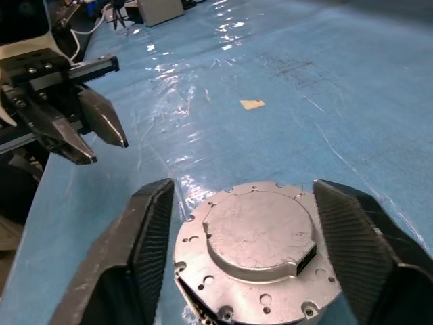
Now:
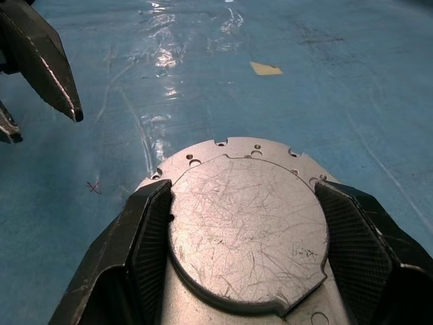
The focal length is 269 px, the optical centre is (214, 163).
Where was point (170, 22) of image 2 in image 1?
[174, 82]
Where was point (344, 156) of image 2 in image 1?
[314, 157]
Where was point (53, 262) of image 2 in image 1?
hidden
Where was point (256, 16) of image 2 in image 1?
[240, 60]
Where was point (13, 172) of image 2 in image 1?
[92, 217]
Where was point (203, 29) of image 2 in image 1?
[201, 82]
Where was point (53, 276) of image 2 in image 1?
hidden
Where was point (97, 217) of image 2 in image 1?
hidden
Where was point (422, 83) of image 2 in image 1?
[376, 86]
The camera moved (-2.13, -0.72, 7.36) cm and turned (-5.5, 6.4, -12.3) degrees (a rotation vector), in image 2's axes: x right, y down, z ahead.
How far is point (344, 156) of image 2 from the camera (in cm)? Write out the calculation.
Match in image 1: (314, 157)
Lens distortion: small
With the camera's turn undone = (314, 157) rotated by (5.5, -6.4, 12.3) degrees = (283, 150)
Disparity in x = 283 - 344 = -61 px
Pixels from centre = 283 - 214 = 69 px
Depth = (focal length * move right - pixels from centre * move ahead) / disparity = (269 * (-2.13) - 69 * 7.36) / (-61) = (-572.97 - 507.84) / (-61) = -1080.81 / (-61) = 17.7 cm
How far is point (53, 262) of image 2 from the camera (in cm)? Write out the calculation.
Match in image 1: hidden, so can't triangulate
Depth ≈ 12.8 cm
